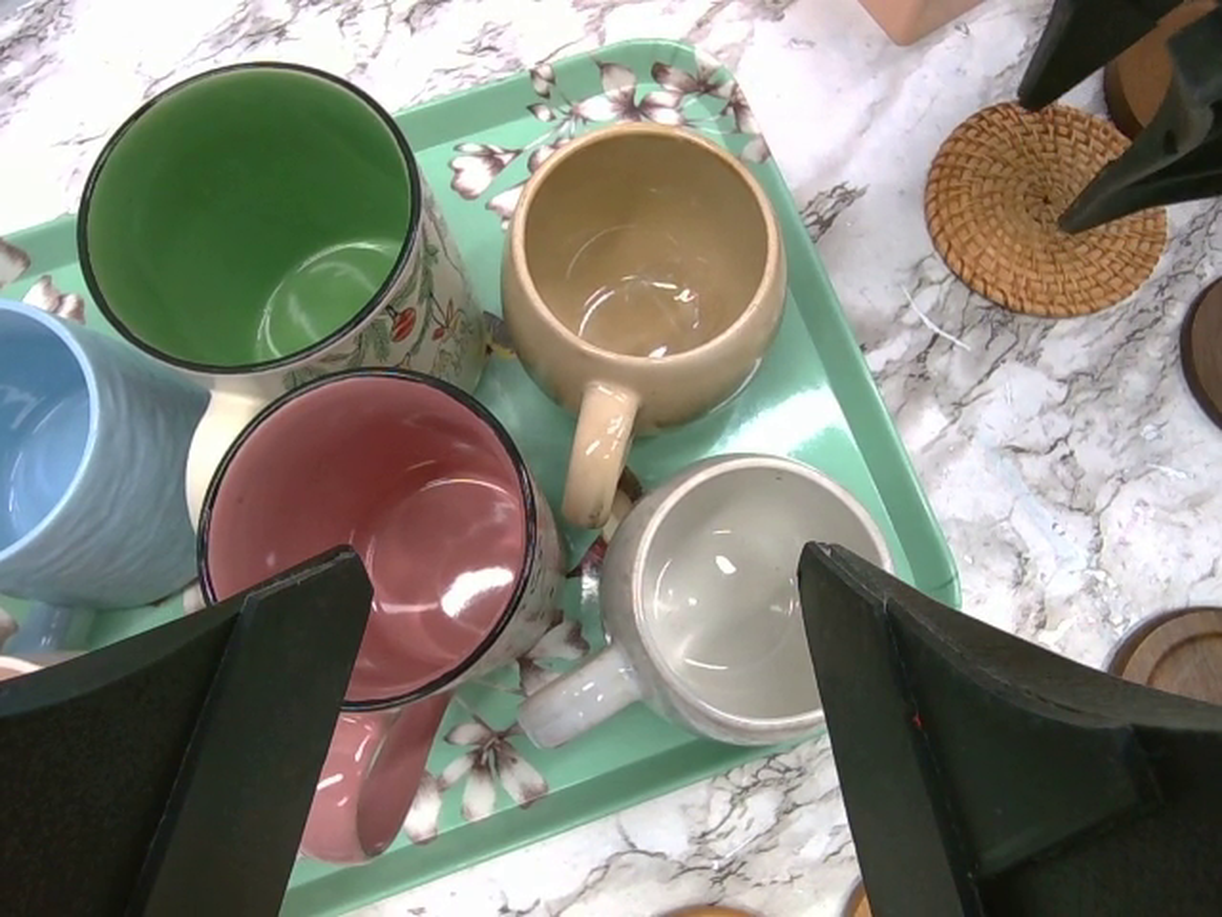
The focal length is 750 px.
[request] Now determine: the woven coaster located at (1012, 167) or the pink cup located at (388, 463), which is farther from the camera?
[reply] woven coaster
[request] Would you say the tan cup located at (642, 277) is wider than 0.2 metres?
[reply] No
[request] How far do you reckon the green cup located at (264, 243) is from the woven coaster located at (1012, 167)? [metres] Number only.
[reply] 0.324
